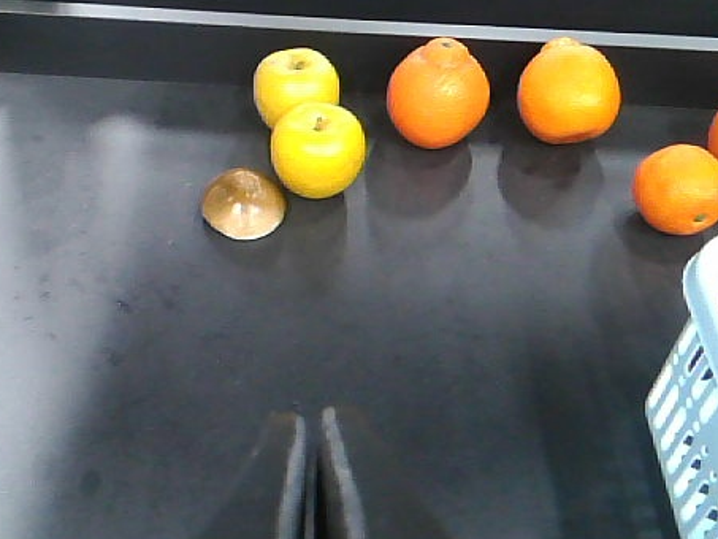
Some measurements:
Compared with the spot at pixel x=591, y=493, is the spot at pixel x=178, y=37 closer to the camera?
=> no
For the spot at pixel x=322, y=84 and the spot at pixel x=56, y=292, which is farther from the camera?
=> the spot at pixel x=322, y=84
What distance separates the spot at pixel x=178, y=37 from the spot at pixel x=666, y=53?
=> 463 mm
